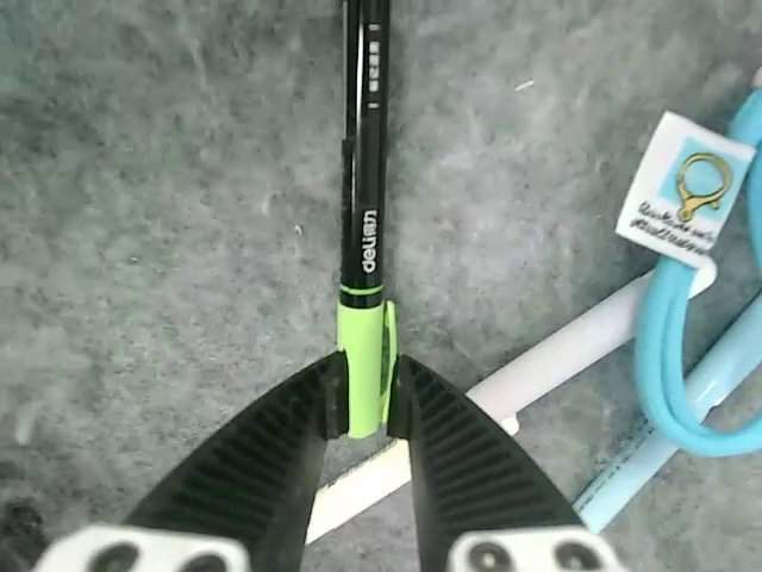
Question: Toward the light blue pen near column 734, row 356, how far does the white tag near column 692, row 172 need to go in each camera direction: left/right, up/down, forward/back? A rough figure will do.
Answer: 3 cm to the right; 4 cm down; 3 cm forward

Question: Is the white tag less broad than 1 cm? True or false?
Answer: False

